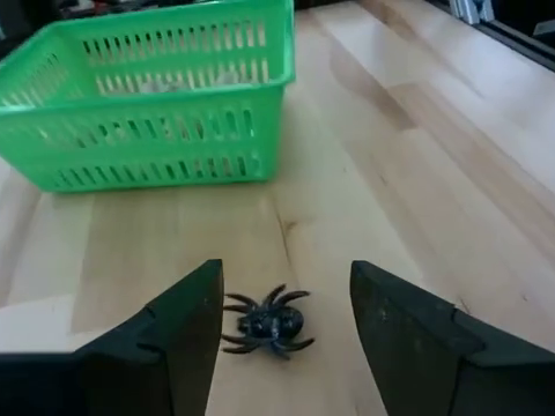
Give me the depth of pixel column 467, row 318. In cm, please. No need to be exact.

I'd say 7 centimetres.

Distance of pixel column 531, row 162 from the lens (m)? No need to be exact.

Depth: 0.18 metres.

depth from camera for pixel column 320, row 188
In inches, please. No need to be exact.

Around 7 inches.

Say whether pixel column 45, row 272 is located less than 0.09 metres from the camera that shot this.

nope

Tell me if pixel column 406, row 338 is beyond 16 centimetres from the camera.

nope

